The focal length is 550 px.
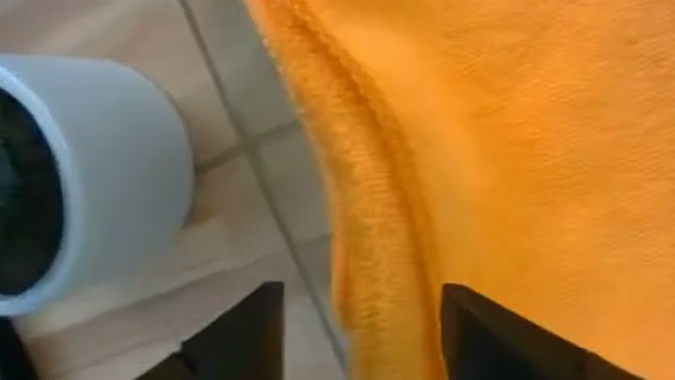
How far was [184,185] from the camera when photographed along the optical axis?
241 millimetres

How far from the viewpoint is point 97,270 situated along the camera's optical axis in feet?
0.67

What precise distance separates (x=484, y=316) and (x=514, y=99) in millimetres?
104

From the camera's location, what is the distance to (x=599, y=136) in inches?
6.75

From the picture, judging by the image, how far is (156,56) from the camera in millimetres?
242

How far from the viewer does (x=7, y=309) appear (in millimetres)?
199

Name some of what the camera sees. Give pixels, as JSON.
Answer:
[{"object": "thickened hem", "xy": [358, 223]}]

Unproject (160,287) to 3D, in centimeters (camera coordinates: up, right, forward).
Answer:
(-4.8, -8.7, 26.3)

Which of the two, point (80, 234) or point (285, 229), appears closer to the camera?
point (80, 234)

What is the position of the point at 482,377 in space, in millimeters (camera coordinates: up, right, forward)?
(-29, 22, 84)

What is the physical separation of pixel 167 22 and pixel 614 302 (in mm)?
204

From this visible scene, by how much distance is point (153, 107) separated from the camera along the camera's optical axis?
230 millimetres

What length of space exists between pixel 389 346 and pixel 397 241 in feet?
0.09

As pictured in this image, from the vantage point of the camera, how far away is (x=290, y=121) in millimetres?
229

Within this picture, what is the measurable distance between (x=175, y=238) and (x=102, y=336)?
7.7cm

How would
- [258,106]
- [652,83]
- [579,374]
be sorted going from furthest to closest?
[258,106]
[652,83]
[579,374]

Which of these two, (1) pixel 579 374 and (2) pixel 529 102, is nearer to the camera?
(1) pixel 579 374

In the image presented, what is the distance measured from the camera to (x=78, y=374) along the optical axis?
0.29 meters
